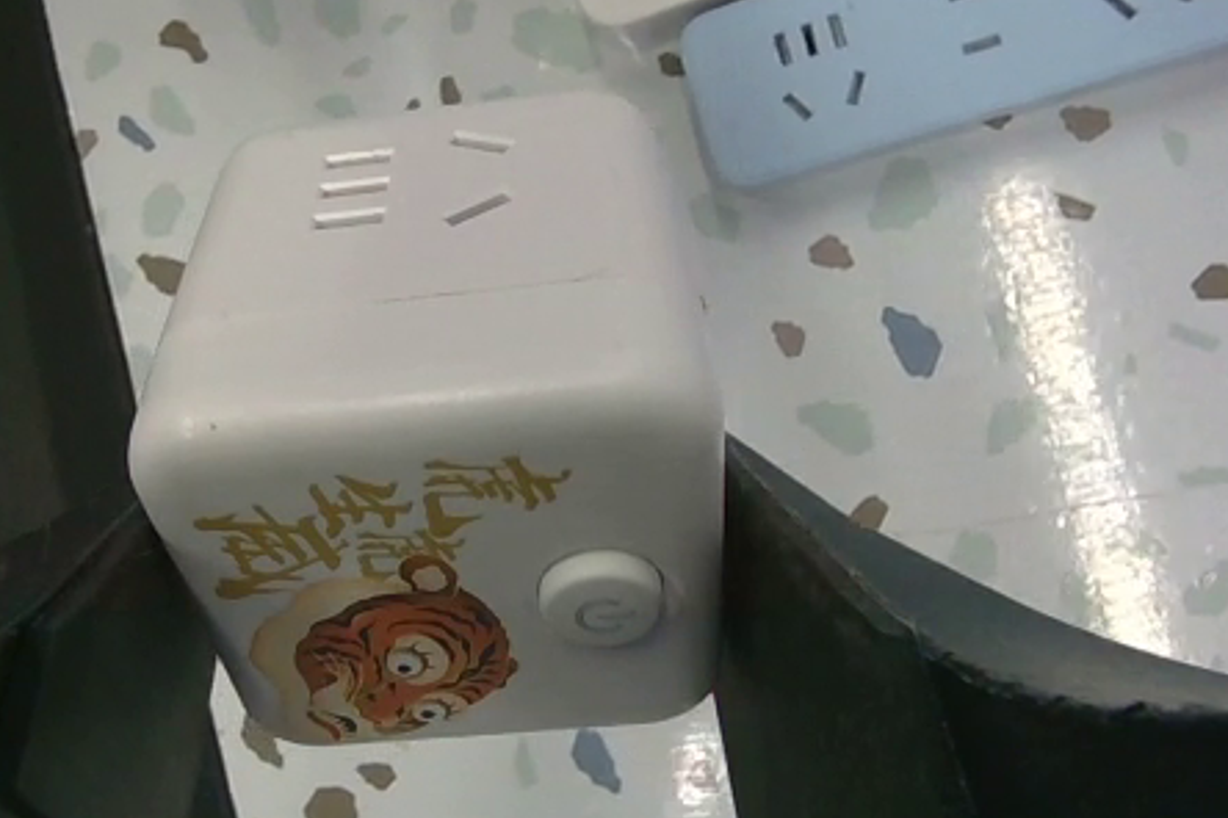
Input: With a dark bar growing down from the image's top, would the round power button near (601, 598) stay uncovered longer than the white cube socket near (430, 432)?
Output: yes
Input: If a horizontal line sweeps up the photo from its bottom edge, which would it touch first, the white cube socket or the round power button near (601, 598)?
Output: the round power button
